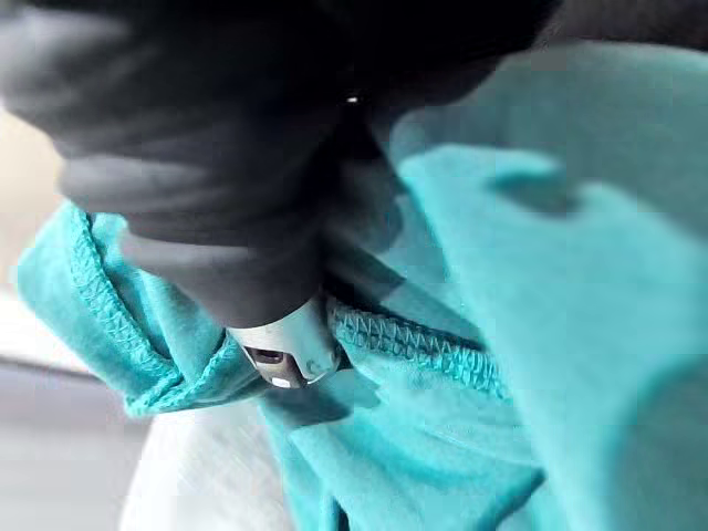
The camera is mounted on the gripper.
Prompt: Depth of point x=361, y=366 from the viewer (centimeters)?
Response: 8.2 cm

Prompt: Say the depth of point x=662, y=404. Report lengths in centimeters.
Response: 4.0 cm

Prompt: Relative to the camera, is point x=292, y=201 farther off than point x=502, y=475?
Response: no

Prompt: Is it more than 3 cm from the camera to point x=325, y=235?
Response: yes

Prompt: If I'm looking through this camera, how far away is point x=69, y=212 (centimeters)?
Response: 8.6 cm

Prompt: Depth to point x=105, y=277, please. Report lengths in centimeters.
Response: 8.9 cm

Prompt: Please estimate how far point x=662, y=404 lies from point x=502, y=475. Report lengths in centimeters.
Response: 6.3 cm

